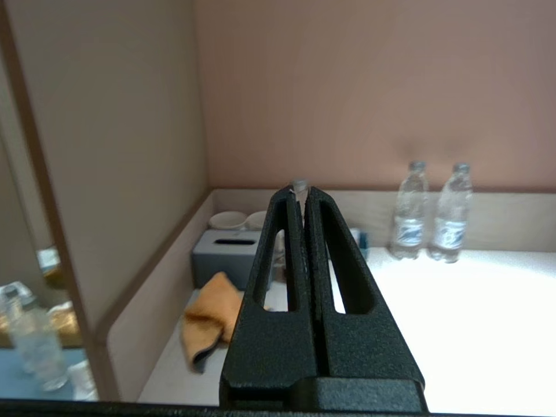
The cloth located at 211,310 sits 65 centimetres from the camera.
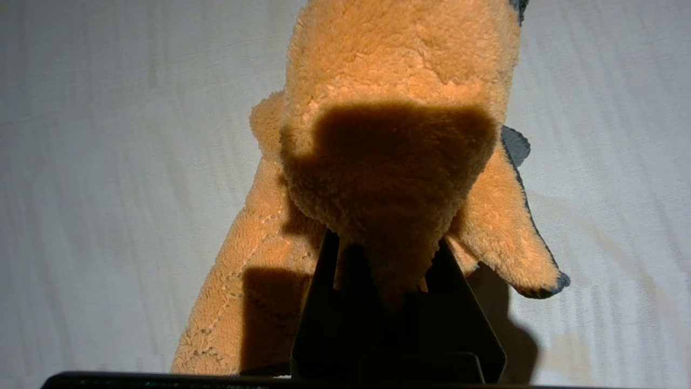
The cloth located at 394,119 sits 8 centimetres from the camera.
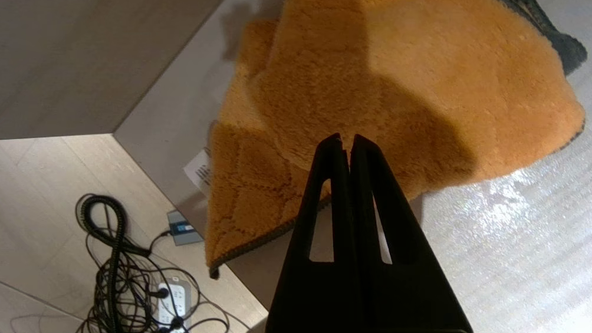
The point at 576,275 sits 20 centimetres from the camera.
